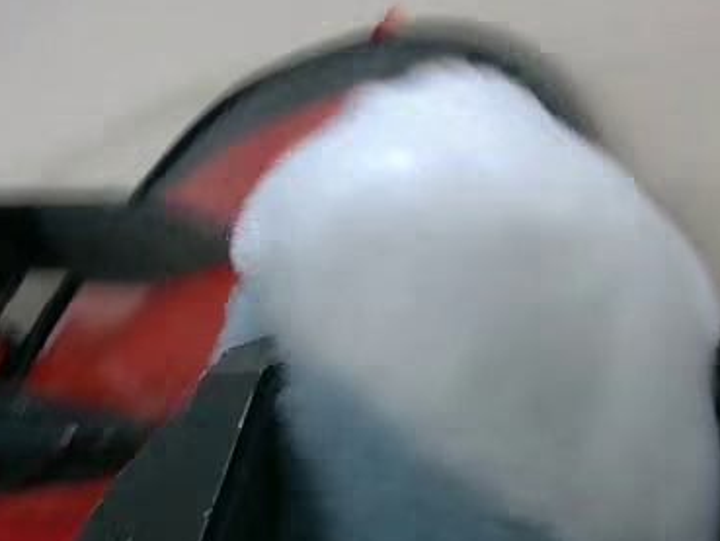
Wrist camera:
In this picture, how far from the camera is the spot at pixel (527,211)?
a) 3.4 centimetres
b) 7.5 centimetres
b)
What's the length of the vector from the spot at pixel (344,456) to the spot at pixel (414,307)?
1.6 centimetres
Could you tell me how far apart the spot at pixel (527,211) and the spot at pixel (668,358) really are?
a) 2.1 centimetres
b) 4.0 centimetres
a)
What is the Euclidean distance between the spot at pixel (389,356) and the spot at pixel (367,239)?
1.2 centimetres
How far does the spot at pixel (389,356) lie from the point of view of this shot?
a) 7.4 centimetres
b) 4.6 centimetres
a)
I want to know how far the spot at pixel (414,307) is from the camera.
a) 7.4 centimetres
b) 4.8 centimetres
a)
Compute the depth of the spot at pixel (668,358) in camera coordinates.
a) 7.8 centimetres
b) 13.8 centimetres
a)
Find the distance between the spot at pixel (644,309) and the camera.
a) 12.4 centimetres
b) 32.6 centimetres
c) 20.1 centimetres
d) 7.6 centimetres
d)
